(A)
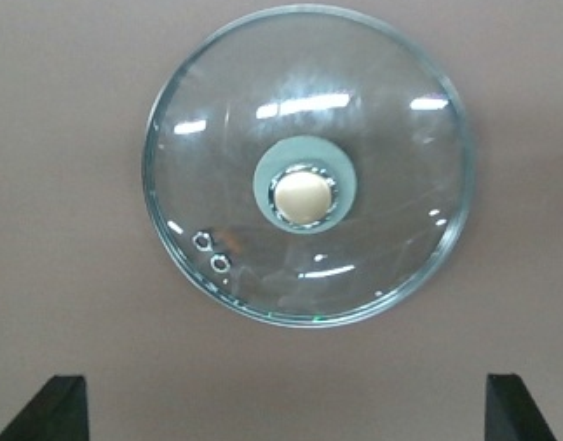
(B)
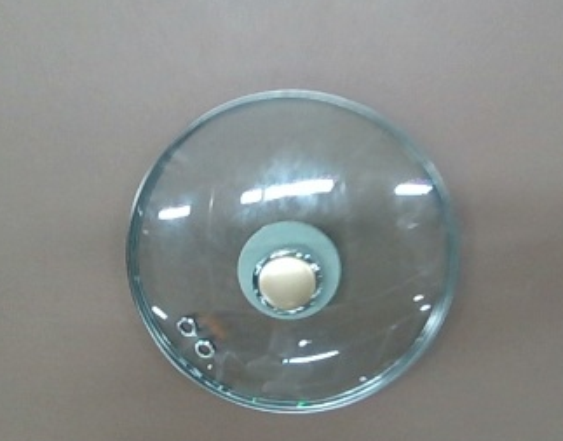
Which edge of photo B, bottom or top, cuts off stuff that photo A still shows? bottom
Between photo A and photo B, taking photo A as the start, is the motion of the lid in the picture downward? yes
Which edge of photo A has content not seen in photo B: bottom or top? bottom
